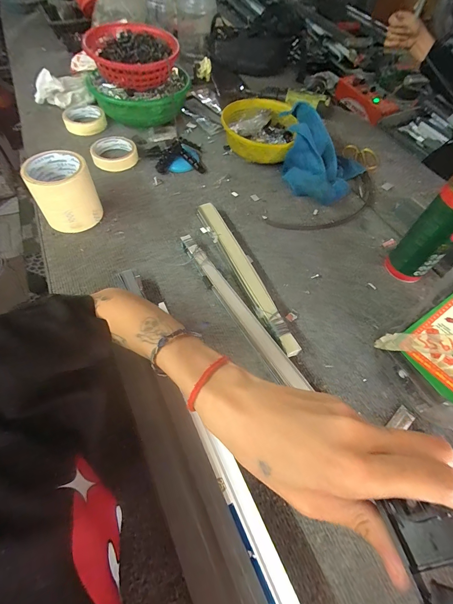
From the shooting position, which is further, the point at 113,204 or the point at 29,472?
the point at 113,204

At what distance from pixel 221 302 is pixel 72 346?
22.5 centimetres

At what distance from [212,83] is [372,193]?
62.2cm

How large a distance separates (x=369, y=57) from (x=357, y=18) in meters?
0.368

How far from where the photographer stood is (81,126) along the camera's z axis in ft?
2.087

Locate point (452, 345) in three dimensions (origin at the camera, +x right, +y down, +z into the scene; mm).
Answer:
(230, 44, 292)

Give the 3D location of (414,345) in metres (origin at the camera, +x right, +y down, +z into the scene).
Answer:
(0.218, 0.050, 0.334)

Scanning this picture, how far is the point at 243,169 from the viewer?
2.131 feet

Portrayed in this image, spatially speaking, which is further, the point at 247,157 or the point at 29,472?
the point at 247,157

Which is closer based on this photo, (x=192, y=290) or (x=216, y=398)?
(x=216, y=398)

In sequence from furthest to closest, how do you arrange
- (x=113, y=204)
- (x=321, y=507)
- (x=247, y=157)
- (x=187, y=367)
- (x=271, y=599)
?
1. (x=247, y=157)
2. (x=113, y=204)
3. (x=271, y=599)
4. (x=187, y=367)
5. (x=321, y=507)

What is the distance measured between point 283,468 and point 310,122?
65.4cm

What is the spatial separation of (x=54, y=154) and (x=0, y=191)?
1531 mm

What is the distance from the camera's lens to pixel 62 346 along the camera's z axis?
0.265 metres

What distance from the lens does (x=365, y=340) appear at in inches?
16.94

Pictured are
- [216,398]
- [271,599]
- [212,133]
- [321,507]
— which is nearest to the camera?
[321,507]

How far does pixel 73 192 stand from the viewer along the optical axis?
0.447 m

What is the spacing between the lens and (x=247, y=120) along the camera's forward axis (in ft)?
2.124

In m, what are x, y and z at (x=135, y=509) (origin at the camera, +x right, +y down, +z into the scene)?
(-0.093, 0.213, 0.294)

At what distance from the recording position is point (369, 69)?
1725 millimetres

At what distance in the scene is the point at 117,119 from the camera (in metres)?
0.677

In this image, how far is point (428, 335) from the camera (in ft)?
1.024

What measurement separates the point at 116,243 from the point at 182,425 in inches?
13.12
